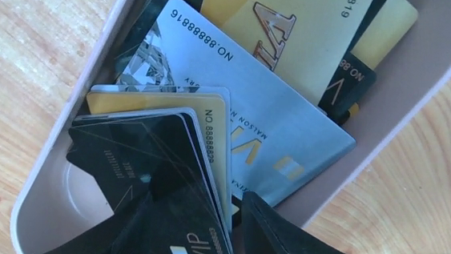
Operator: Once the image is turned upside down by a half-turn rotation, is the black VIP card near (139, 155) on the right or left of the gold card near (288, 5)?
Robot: Right
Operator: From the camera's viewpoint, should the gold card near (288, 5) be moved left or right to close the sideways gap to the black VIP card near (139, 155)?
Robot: Left
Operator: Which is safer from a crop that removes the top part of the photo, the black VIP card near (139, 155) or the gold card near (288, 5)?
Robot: The black VIP card
